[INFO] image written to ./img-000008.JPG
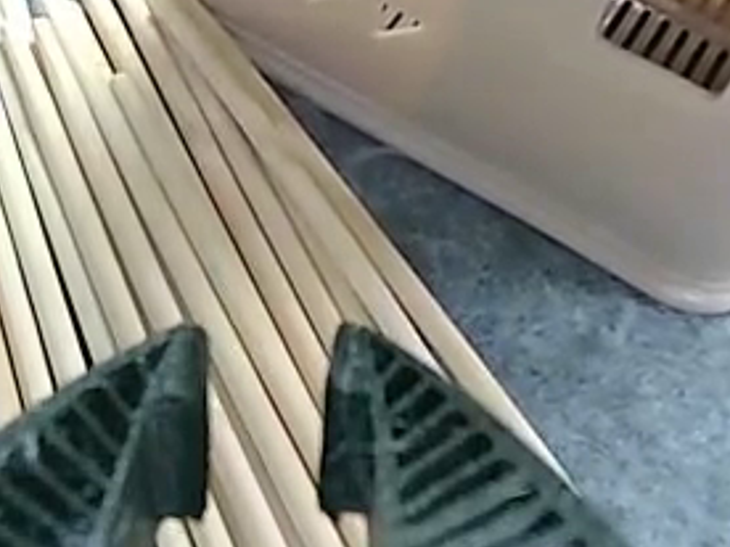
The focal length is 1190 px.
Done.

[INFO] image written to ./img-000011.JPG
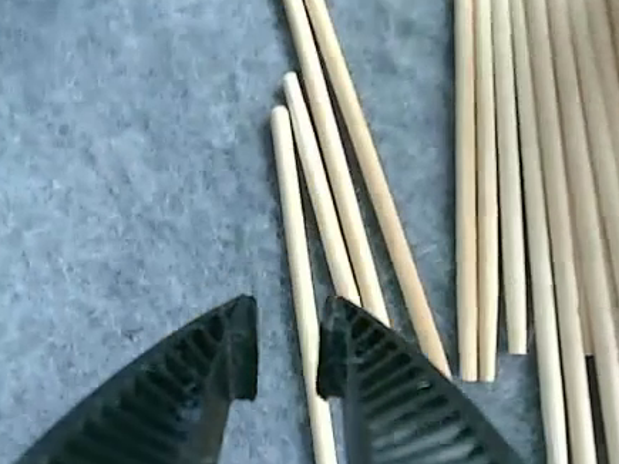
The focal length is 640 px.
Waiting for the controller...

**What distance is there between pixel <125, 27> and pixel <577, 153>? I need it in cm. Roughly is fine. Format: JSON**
{"answer_cm": 14}

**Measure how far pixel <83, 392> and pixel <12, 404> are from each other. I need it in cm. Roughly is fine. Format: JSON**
{"answer_cm": 2}

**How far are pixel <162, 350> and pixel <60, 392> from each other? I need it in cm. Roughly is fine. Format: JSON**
{"answer_cm": 8}

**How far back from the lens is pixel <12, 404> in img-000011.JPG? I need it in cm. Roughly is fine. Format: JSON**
{"answer_cm": 17}

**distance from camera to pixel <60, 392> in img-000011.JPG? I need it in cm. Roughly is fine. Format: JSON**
{"answer_cm": 18}

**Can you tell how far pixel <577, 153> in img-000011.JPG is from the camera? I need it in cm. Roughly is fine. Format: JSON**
{"answer_cm": 19}

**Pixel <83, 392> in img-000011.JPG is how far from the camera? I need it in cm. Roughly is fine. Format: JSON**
{"answer_cm": 18}

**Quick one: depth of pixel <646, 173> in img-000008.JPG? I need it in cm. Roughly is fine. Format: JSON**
{"answer_cm": 22}

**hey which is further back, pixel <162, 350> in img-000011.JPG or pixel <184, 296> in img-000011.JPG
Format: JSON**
{"answer": "pixel <184, 296> in img-000011.JPG"}

